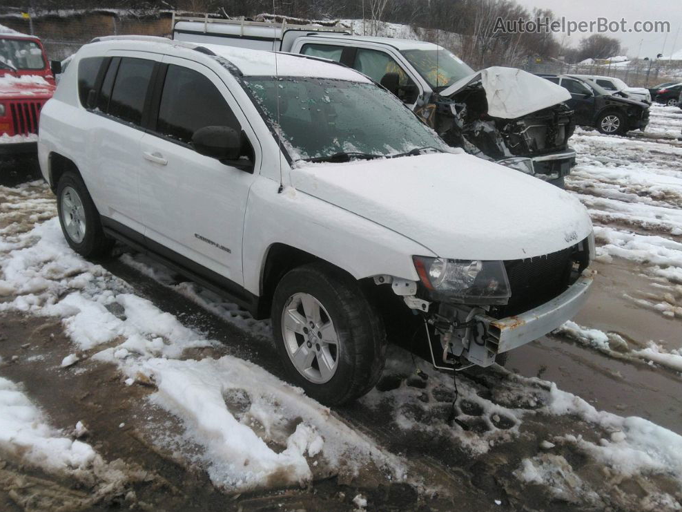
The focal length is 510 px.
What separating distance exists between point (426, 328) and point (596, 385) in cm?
161

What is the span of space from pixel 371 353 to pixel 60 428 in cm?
174

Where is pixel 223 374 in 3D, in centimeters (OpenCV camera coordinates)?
(-76, 76, 332)

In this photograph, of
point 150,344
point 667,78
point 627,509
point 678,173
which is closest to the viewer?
point 627,509

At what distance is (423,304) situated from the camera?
2.57 m

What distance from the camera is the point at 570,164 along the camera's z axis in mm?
7069

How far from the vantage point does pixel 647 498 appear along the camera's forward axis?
2557 mm

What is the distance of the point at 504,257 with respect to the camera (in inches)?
102

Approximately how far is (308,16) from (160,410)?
29.2 metres

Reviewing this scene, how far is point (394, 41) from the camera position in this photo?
7707 millimetres

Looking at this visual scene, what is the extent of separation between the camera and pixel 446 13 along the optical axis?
32847mm

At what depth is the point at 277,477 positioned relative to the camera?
254cm

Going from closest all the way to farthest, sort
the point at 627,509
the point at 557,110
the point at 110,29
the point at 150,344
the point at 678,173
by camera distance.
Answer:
the point at 627,509 < the point at 150,344 < the point at 557,110 < the point at 678,173 < the point at 110,29

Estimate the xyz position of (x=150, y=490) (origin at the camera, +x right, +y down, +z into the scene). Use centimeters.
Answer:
(-91, 112, 246)

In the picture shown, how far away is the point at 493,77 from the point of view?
6.55 metres

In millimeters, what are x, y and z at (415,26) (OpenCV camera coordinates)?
(4615, -14256, 31846)

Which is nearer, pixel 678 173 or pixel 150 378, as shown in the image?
pixel 150 378

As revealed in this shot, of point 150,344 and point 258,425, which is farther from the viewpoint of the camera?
point 150,344

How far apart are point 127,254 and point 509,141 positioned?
16.2ft

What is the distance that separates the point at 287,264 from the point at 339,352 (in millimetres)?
697

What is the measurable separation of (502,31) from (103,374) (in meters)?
22.1

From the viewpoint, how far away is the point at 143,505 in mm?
2379

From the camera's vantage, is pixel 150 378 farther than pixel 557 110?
No
